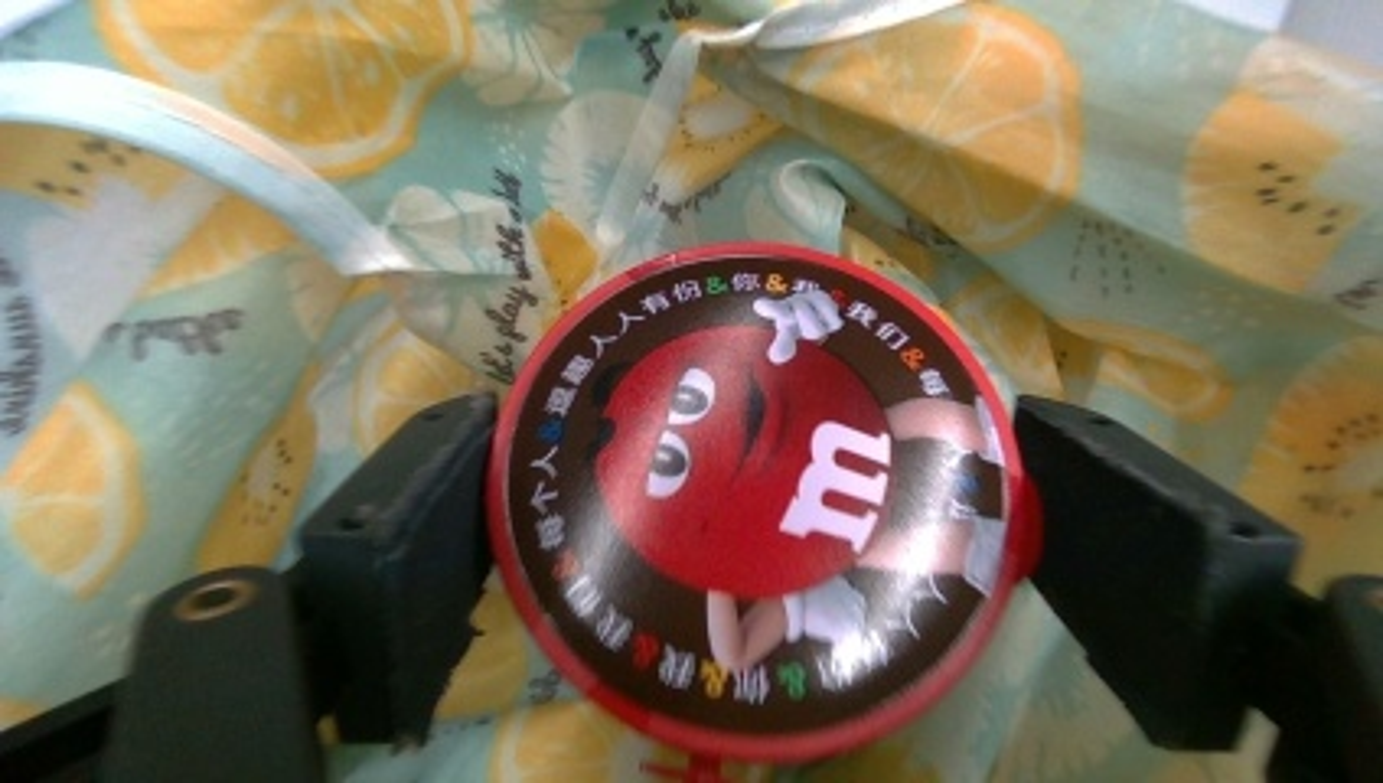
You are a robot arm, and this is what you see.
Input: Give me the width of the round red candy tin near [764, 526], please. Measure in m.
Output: That'd be about 0.056 meters.
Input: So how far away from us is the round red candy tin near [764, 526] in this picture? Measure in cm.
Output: The round red candy tin near [764, 526] sits about 7.4 centimeters away.
